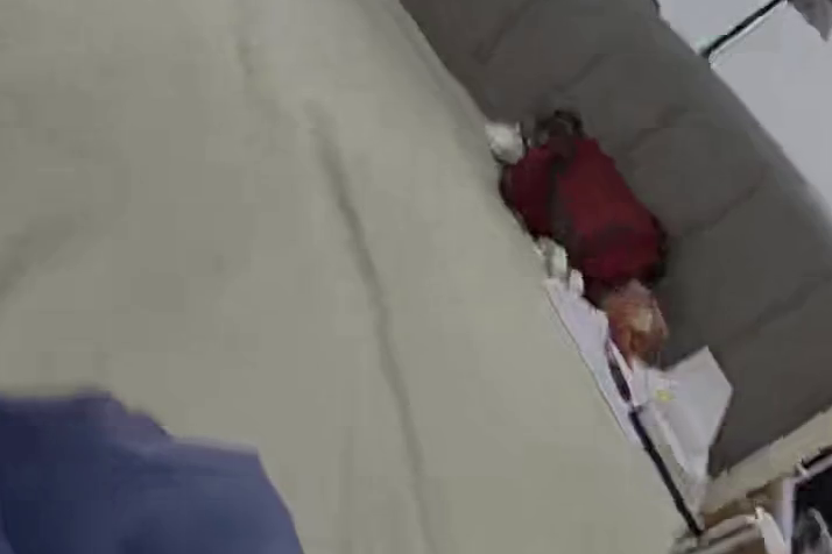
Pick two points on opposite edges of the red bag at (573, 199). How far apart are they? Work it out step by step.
Real size ≈ 24.8 cm
Edge pixels: (528, 147), (647, 283)
Apparent size = sqrt((647 - 528)^2 + (283 - 147)^2) = 181 px
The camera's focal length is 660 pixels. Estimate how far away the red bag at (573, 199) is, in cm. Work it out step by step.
Distance from the camera = focal length * real size / apparent size = 660 * 24.8 / 181 = 90.4 cm
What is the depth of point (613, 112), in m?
0.96
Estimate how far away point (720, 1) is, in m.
5.59
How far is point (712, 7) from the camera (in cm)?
563.3
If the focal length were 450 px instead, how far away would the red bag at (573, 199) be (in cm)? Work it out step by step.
Distance from the camera = focal length * real size / apparent size = 450 * 24.8 / 181 = 61.7 cm
